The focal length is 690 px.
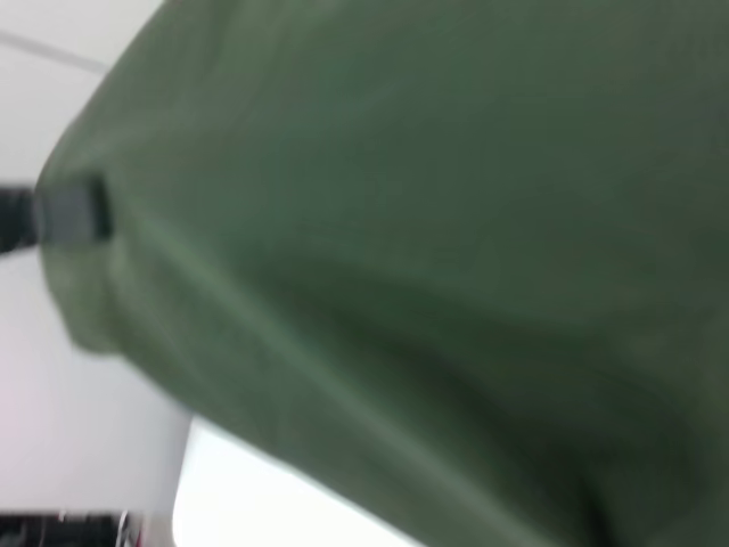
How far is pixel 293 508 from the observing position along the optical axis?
46.1 cm

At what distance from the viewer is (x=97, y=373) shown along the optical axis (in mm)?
668

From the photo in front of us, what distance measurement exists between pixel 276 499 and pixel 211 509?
136mm

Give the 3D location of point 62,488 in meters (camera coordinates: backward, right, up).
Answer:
(-0.666, -0.296, -0.204)

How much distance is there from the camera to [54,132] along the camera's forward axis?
0.62 m

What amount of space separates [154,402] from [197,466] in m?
0.10

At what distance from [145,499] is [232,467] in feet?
0.65

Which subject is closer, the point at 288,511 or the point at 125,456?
the point at 288,511

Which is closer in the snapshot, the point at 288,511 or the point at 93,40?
the point at 288,511

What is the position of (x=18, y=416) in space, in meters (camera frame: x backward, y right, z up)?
(-0.638, -0.323, -0.130)

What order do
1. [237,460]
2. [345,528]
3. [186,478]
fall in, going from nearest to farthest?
1. [345,528]
2. [237,460]
3. [186,478]

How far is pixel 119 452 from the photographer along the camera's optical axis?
689 millimetres

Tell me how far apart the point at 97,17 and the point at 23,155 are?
5.53 inches

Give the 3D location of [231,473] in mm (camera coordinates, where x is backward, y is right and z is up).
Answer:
(-566, -114, -162)

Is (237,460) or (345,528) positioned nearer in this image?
(345,528)

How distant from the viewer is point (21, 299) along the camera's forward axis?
0.62m

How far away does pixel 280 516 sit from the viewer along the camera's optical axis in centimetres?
47.5

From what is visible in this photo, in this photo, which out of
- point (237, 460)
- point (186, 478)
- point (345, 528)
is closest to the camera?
point (345, 528)

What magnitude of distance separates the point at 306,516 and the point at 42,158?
40.2 centimetres

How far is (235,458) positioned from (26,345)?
0.23 meters

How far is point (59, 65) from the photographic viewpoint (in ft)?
2.02

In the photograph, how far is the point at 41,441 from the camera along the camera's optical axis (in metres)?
0.65

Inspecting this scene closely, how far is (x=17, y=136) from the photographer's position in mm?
606
